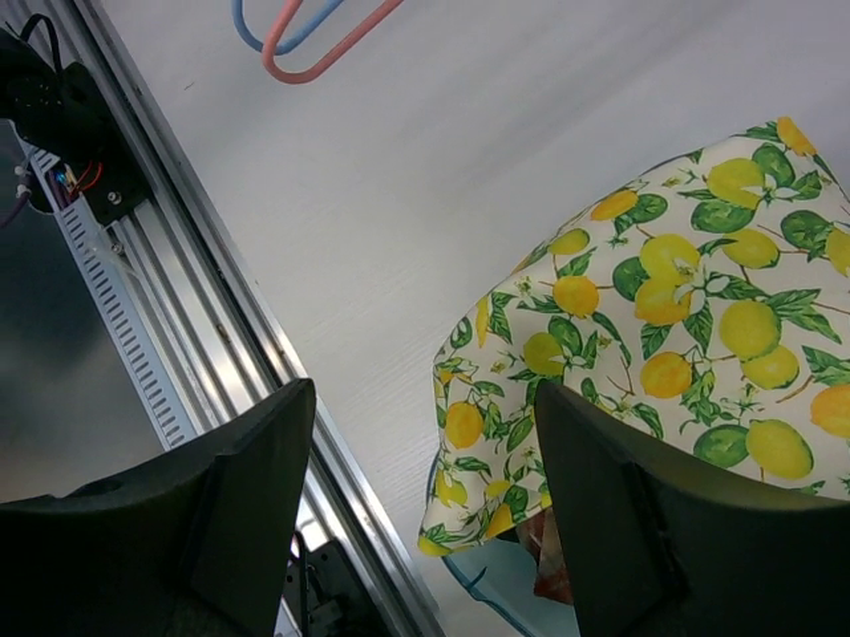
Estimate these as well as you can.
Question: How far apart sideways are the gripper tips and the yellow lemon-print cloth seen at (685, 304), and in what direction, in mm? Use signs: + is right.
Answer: 111

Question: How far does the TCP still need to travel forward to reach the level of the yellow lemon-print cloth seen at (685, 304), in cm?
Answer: 6.6

